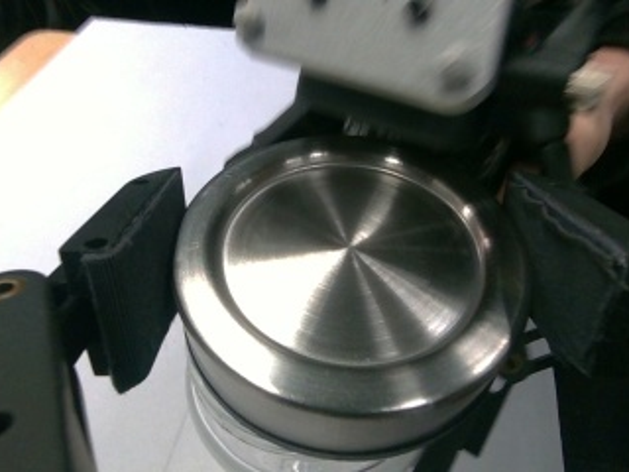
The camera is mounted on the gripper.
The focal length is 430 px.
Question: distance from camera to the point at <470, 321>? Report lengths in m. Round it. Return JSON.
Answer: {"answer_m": 0.08}

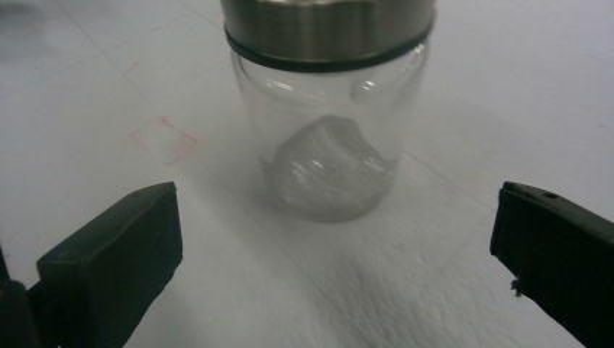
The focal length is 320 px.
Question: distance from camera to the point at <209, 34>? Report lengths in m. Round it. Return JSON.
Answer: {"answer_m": 0.28}

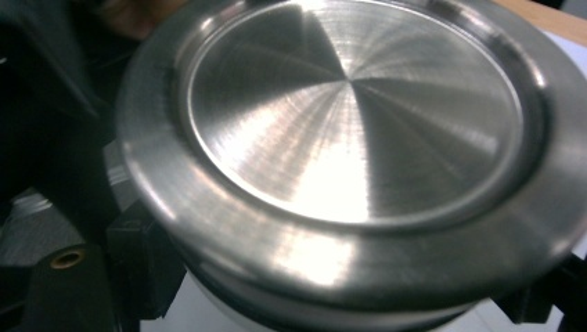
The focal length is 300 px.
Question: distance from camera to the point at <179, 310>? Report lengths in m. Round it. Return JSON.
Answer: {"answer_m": 0.20}

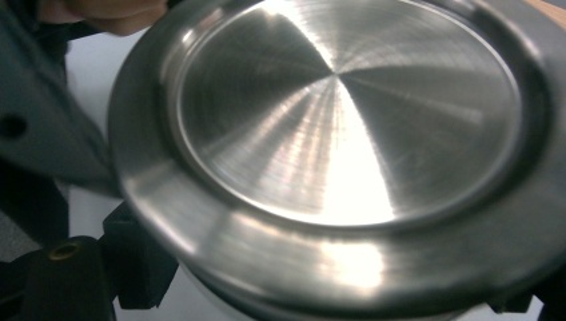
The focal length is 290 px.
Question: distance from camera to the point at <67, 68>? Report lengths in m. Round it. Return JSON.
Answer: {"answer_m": 0.34}

